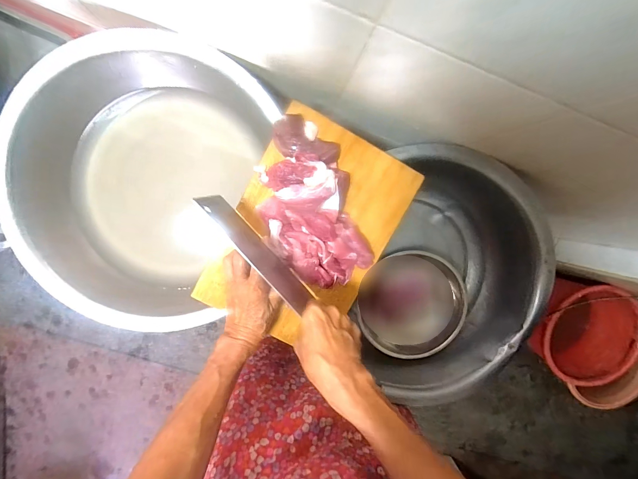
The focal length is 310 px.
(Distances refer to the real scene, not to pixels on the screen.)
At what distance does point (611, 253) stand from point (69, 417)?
1.829 meters

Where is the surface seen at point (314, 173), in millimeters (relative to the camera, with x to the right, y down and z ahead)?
(-7, -90, 416)

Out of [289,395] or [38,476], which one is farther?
[38,476]

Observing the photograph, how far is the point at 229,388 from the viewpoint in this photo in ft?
1.214

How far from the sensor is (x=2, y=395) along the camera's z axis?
1.097 m

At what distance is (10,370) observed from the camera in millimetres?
1097

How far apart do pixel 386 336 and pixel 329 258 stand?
25.0cm

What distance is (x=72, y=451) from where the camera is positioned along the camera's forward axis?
1.169m

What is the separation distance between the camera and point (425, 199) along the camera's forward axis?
59.9 cm

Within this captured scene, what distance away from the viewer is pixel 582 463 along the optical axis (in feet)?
4.543

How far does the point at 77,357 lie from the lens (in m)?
1.119

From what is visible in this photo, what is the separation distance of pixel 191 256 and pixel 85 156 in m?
0.237

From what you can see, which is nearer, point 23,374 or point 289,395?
point 289,395

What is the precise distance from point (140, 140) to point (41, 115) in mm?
129

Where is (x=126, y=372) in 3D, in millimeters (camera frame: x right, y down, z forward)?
(-722, 496, 1138)

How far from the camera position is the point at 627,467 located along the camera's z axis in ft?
4.586

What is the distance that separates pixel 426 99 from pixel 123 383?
1358 mm

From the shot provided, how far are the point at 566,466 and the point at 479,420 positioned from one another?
1.408ft

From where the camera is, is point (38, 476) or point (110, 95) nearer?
point (110, 95)

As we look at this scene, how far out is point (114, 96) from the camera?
0.486 metres

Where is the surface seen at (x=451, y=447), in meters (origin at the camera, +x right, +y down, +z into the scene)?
(0.557, 0.875, 1.335)

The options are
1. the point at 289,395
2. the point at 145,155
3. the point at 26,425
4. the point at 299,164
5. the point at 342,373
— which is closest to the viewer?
the point at 342,373

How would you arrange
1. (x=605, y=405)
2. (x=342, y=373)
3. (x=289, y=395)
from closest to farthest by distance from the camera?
(x=342, y=373)
(x=289, y=395)
(x=605, y=405)
